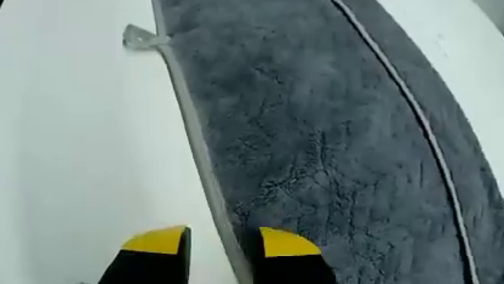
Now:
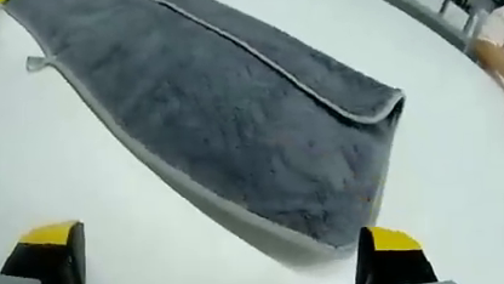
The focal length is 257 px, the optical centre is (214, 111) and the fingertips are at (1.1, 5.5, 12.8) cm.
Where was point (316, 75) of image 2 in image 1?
[477, 208]
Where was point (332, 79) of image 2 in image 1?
[486, 218]
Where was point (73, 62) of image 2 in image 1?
[193, 60]
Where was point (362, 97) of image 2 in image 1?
[496, 262]
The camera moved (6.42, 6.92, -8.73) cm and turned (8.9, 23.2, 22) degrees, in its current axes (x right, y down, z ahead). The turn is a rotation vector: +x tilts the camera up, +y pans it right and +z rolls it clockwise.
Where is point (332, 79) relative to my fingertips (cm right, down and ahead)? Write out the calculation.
Match in image 1: (486, 218)
Lens distortion: noticeable, but triangulation still works here
Without the rotation = (486, 218) rotated by (-8.9, -23.2, -22) degrees = (352, 160)
Shift in y = 160 − 79 = 81 px
Pixels from centre = 160 − 111 = 49 px
Depth = (focal length × move down − pixels from centre × move ahead) ÷ shift = (257 × 6.92 − 49 × (-8.73)) ÷ 81 = (1778.44 − (-427.77)) ÷ 81 = 2206.21 ÷ 81 = 27.2 cm
Right of the camera ≈ 13.6 cm
Down from the camera ≈ -3.7 cm
From the fingertips = (right, down, depth) − fingertips = (13.6, -3.7, 27.2) − (1.1, 5.5, 12.8) = (12.5, -9.2, 14.4) cm
Would closing now pinch that exact spot? no
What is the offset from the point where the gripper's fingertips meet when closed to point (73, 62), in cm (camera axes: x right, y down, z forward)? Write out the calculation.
Match in image 1: (193, 60)
Lens distortion: too large to triangulate
Depth ≈ 25.8 cm
Right of the camera ≈ -16.2 cm
Down from the camera ≈ -5.6 cm
From the fingertips = (right, down, depth) − fingertips = (-16.2, -5.6, 25.8) − (1.1, 5.5, 12.8) = (-17.3, -11.1, 13.0) cm
Would closing now pinch that exact spot? no
